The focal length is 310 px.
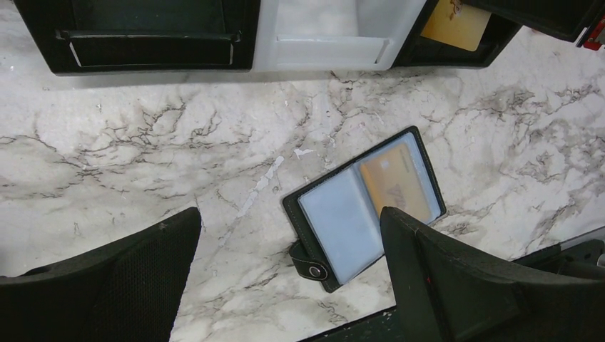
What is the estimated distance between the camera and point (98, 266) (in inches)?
3.02

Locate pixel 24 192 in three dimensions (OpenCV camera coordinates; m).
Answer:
(-0.186, 0.012, 0.203)

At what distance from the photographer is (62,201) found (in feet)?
0.692

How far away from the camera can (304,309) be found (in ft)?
0.945

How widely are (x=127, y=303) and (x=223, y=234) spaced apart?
0.169 m

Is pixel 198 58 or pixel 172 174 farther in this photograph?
pixel 172 174

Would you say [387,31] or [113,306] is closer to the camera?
[113,306]

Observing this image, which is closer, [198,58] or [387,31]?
[198,58]

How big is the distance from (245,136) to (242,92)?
0.036 meters

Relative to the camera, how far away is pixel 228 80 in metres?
0.246

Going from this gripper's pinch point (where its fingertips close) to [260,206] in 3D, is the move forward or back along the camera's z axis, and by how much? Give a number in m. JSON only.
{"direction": "forward", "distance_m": 0.115}

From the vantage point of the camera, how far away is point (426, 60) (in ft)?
0.897

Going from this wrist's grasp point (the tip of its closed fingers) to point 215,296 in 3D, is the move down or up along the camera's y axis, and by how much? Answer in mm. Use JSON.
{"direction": "down", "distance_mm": 82}

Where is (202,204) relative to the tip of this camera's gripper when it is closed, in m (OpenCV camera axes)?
(-0.074, 0.005, 0.097)

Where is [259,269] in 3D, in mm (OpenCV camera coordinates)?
(-40, 82, 269)

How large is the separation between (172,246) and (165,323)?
27 millimetres

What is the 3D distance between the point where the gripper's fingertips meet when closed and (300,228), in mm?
126

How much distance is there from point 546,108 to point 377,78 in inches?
10.40

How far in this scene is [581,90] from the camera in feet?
1.384

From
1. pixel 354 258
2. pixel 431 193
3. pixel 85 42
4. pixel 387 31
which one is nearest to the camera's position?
pixel 85 42

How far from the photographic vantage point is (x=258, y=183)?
0.262 meters

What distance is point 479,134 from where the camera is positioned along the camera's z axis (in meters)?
0.354

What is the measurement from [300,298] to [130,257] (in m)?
0.223

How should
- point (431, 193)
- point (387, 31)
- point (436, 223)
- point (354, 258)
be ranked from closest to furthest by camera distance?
point (387, 31), point (354, 258), point (431, 193), point (436, 223)

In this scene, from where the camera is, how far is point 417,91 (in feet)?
1.039

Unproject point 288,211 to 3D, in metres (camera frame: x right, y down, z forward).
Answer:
(-0.015, 0.031, 0.269)

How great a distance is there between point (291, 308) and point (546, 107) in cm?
40.2
